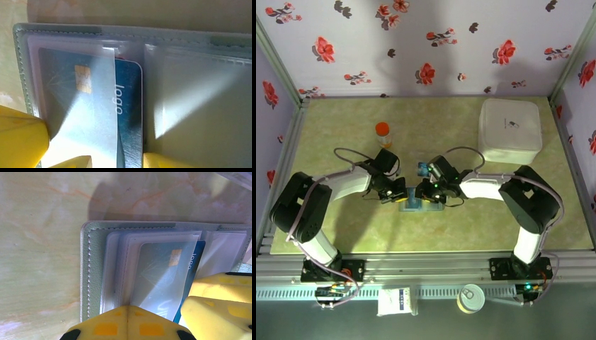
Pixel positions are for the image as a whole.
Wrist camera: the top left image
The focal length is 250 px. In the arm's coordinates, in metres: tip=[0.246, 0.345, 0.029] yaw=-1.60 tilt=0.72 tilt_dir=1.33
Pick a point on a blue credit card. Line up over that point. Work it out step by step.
Blue credit card: at (128, 101)
Spot straight below the gripper: (129, 156)
Error right in the picture ≈ -0.001 m
Error up in the picture ≈ 0.024 m
Picture right, in the arm's axes = (cos(yaw), sin(yaw)) = (cos(-1.60), sin(-1.60)) = (-0.029, -1.000)
Picture up, in the arm's axes = (-sin(yaw), cos(yaw)) = (1.000, -0.029)
Move = error right × picture right + error up × picture up = -0.001 × (-0.029, -1.000) + 0.024 × (1.000, -0.029) = (0.024, 0.000) m
Goal = tip + move = (0.246, 0.345) + (0.024, 0.000) = (0.270, 0.345) m
Length of the move = √(0.024² + 0.000²) = 0.024 m
Already lined up (within 0.02 m)? 0.024 ≥ 0.02, so no
